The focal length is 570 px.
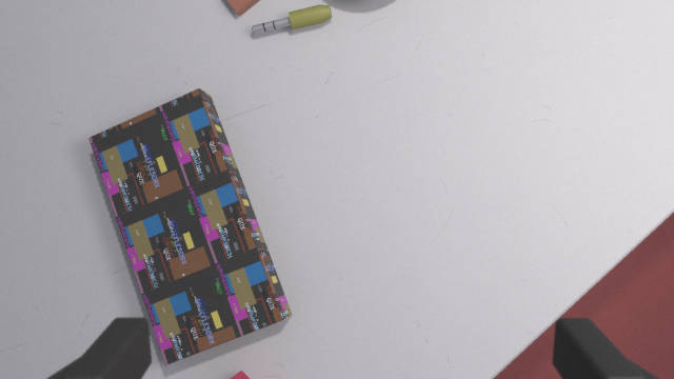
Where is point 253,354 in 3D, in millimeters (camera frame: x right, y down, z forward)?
(-61, 120, 415)

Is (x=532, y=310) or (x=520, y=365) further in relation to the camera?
(x=520, y=365)

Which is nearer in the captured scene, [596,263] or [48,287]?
[596,263]

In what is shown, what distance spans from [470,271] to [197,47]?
0.863 ft

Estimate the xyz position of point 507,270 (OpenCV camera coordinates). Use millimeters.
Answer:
(117, 55, 391)

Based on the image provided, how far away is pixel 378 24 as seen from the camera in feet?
1.372

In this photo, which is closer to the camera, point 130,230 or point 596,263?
point 596,263

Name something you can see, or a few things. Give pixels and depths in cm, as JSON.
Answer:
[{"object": "plug", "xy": [297, 19], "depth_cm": 41.5}, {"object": "box", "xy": [189, 226], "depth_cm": 40.4}]

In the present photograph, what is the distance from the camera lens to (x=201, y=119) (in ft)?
1.341

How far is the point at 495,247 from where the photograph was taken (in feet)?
1.290

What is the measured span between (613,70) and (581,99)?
1.13 inches

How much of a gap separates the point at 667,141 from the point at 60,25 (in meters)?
0.461

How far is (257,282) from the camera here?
0.393m

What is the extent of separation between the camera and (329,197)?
0.414 m

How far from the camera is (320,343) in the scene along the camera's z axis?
1.337ft

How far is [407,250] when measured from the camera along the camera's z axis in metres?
0.403

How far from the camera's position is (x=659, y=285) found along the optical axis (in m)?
1.120

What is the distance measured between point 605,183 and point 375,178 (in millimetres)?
155
